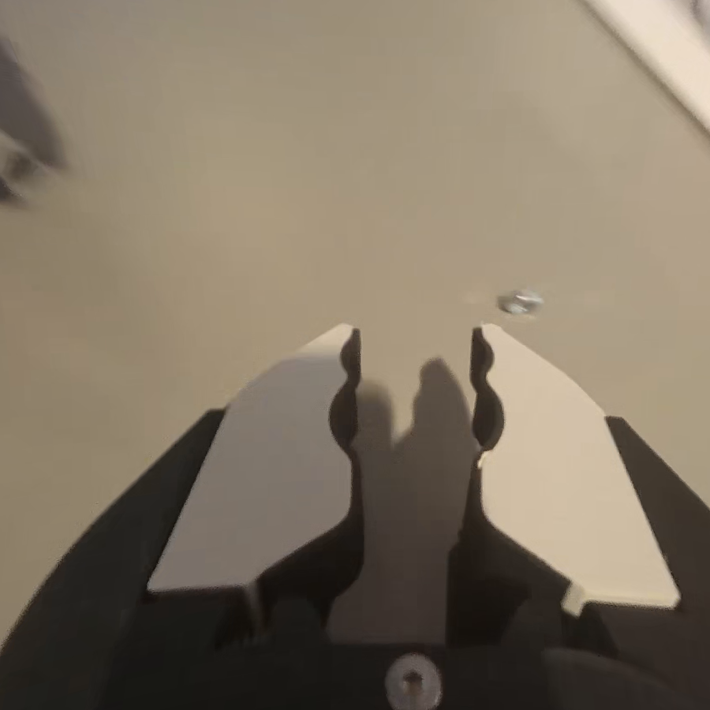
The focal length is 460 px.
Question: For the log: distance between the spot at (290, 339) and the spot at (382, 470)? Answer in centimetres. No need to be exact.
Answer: ~8 cm

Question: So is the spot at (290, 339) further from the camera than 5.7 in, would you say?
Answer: Yes

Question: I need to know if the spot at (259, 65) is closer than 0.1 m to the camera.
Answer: No

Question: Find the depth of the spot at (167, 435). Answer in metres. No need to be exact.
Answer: It's 0.22 m away.

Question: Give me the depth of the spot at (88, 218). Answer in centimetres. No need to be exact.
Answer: Approximately 26 cm.

